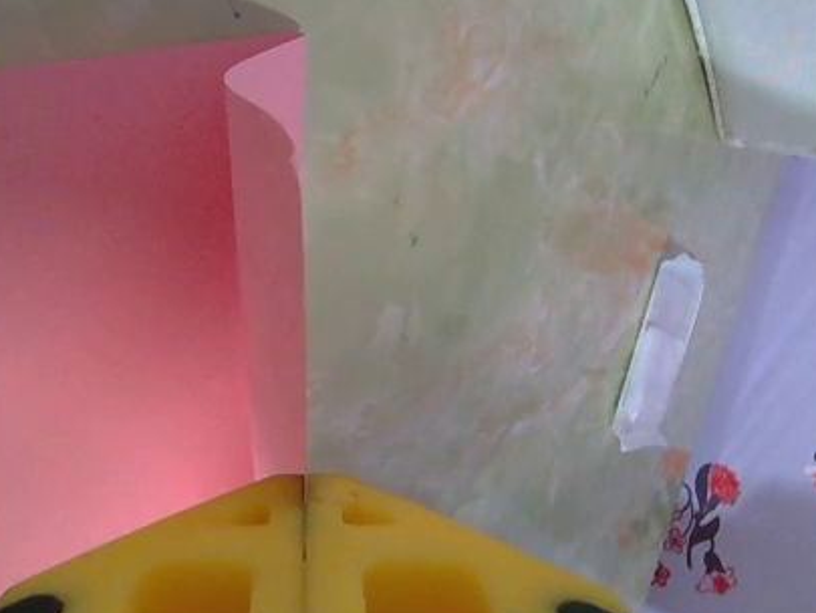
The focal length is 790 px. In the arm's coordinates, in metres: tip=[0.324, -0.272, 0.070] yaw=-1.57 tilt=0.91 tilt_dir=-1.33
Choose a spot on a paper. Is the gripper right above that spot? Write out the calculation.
Paper: pixel (15, 321)
Spot straight below the gripper: (49, 337)
Error right in the picture ≈ -0.006 m
Error up in the picture ≈ 0.005 m
Picture right, in the arm's axes = (cos(yaw), sin(yaw)) = (cos(-1.57), sin(-1.57)) = (0.001, -1.000)
Picture up, in the arm's axes = (-sin(yaw), cos(yaw)) = (1.000, 0.001)
Move = error right × picture right + error up × picture up = -0.006 × (0.001, -1.000) + 0.005 × (1.000, 0.001) = (0.005, 0.006) m
Target = tip + move = (0.324, -0.272) + (0.005, 0.006) = (0.329, -0.266) m
Length of the move = √(0.005² + 0.006²) = 0.008 m
Lined up (within 0.02 m)? 0.008 < 0.02, so yes
